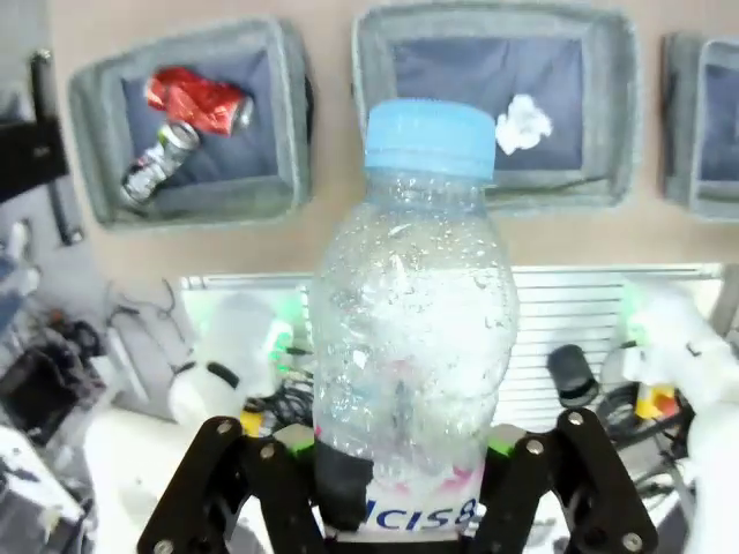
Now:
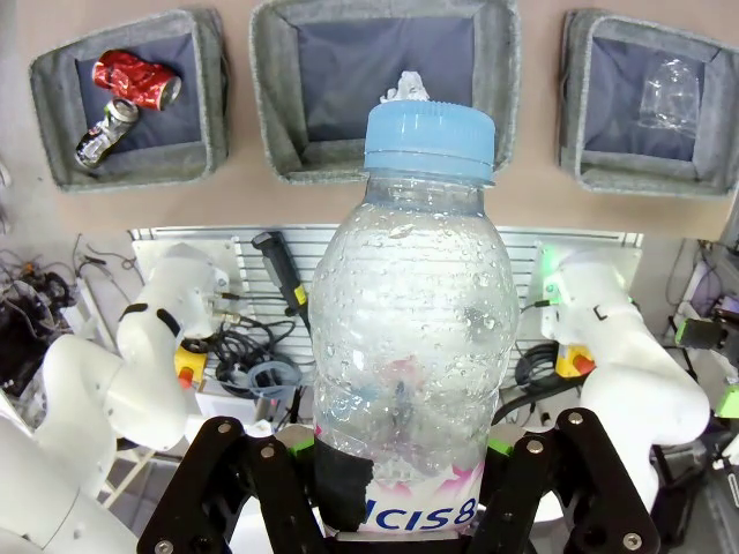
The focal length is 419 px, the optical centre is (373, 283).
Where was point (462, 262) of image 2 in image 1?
moved
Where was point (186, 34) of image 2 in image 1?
[260, 48]
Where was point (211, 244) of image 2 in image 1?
[274, 294]
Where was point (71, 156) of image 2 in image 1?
[114, 189]
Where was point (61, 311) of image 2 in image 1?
[91, 360]
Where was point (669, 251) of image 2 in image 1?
hidden
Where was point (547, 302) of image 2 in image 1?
[634, 343]
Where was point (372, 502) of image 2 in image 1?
moved
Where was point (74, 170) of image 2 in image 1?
[118, 206]
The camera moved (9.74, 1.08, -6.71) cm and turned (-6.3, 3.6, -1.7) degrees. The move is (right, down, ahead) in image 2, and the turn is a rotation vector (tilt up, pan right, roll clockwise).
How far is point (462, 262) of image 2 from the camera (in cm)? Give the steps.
In image 1: it moved, so can't triangulate
Depth ≈ 9.0 cm
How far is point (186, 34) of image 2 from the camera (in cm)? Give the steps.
In image 1: (260, 48)
Lens distortion: too large to triangulate
Depth ≈ 43.4 cm
